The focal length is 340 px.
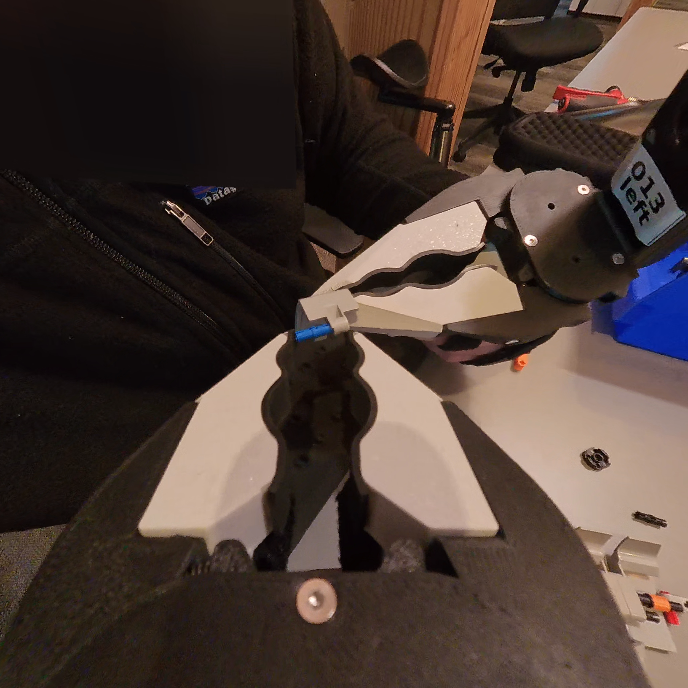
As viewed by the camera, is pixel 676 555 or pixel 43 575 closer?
pixel 43 575

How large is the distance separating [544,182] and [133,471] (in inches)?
8.68

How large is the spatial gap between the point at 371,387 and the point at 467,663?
6.5cm

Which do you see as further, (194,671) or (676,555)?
(676,555)

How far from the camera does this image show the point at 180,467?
70 millimetres

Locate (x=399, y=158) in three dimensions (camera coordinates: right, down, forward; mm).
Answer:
(52, -182, 360)

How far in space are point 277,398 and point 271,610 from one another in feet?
0.188

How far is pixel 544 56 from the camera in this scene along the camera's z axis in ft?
5.984

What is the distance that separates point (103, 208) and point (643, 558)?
364 mm

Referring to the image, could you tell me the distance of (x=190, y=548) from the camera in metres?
0.055

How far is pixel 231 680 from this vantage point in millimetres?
38

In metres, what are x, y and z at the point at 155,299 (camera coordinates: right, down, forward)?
(-0.110, -0.024, 0.190)

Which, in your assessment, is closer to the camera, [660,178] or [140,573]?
[140,573]

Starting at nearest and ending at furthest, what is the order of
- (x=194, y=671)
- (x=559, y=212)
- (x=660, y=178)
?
(x=194, y=671)
(x=660, y=178)
(x=559, y=212)

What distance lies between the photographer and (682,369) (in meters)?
0.318

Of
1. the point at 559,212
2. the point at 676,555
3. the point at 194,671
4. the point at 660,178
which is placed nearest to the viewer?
the point at 194,671

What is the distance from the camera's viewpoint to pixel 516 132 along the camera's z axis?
0.512m

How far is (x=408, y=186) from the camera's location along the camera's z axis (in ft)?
1.138

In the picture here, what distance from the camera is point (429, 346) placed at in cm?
24.7

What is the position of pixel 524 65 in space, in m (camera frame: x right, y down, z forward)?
(0.882, -1.372, 1.873)

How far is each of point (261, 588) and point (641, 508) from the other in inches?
11.83

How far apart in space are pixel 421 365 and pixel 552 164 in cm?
37.3

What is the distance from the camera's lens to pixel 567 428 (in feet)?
0.907
